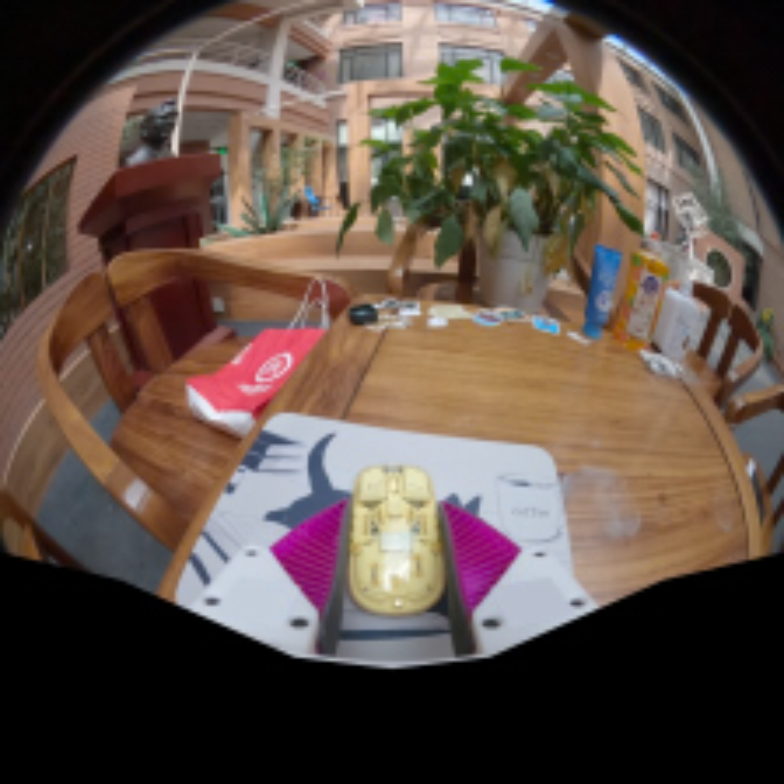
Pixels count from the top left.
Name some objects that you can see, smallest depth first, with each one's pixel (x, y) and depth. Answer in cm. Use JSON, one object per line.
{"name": "blue tube", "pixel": [607, 264], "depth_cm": 36.0}
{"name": "black computer mouse", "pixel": [362, 313], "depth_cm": 43.9}
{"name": "small sticker", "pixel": [544, 323], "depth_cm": 47.1}
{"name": "red drawstring bag", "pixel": [229, 400], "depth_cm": 48.4}
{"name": "wooden chair", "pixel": [404, 257], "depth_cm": 82.7}

